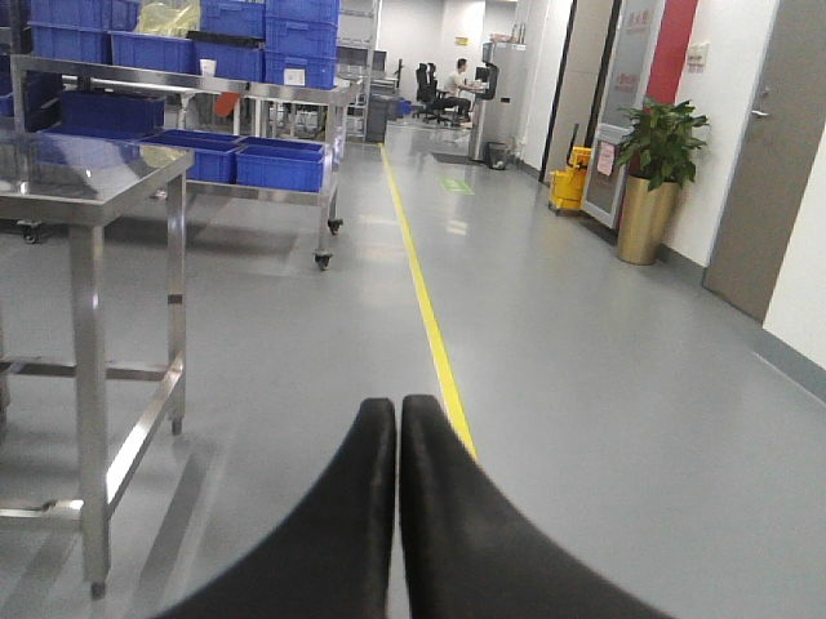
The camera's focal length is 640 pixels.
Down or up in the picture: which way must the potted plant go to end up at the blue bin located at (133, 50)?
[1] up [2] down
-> 1
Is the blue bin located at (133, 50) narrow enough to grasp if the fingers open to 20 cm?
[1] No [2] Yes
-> 2
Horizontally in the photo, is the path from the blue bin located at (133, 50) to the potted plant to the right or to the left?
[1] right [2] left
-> 1
